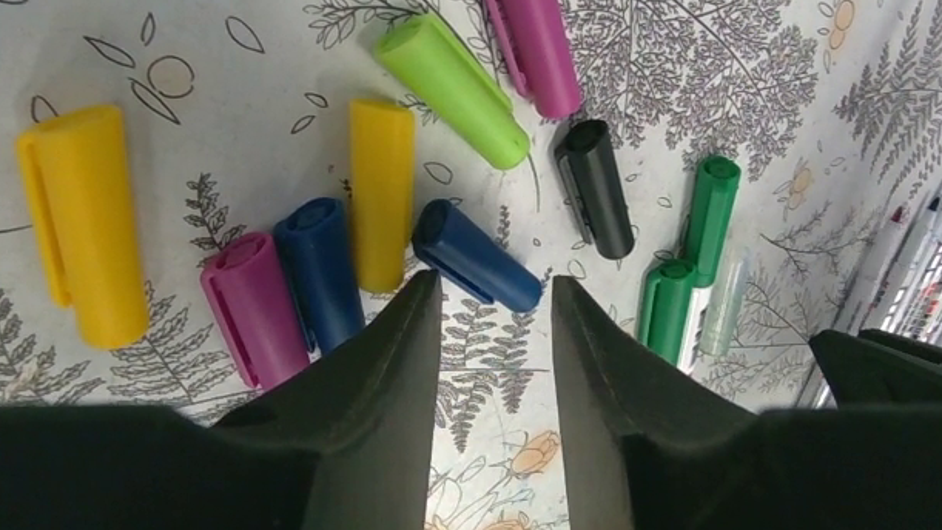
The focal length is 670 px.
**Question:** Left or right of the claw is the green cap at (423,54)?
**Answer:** Left

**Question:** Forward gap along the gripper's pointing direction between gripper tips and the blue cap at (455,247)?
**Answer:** About 0.6 centimeters

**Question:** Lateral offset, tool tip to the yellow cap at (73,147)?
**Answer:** Left by 6.4 centimeters

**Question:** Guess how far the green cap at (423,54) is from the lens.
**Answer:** About 12.5 centimeters

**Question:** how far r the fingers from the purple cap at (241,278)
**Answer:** About 5.5 centimeters

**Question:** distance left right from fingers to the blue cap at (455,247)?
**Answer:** Left by 1.0 centimeters

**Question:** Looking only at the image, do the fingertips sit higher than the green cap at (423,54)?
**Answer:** No

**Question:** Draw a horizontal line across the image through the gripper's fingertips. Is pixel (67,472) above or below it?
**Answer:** Below

